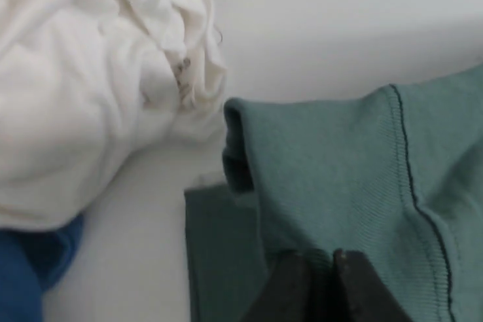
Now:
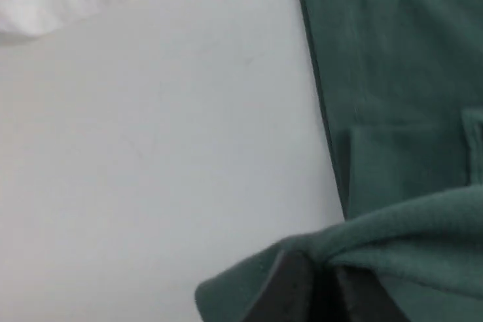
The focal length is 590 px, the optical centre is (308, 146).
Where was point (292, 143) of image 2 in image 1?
out of view
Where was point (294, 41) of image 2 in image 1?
out of view
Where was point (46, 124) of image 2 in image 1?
out of view
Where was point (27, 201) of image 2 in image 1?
out of view
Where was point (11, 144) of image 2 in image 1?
out of view
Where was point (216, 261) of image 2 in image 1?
out of view
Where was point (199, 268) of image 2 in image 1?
out of view
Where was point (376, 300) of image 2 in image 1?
on the gripper
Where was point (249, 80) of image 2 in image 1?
out of view
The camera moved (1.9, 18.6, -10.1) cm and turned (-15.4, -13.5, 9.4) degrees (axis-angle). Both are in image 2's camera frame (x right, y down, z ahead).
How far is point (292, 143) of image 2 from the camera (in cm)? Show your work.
Match in image 1: out of view, so can't triangulate
Estimated depth ≈ 30.4 cm
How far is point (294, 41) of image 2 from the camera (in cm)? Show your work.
Match in image 1: out of view, so can't triangulate
Estimated depth ≈ 30.9 cm
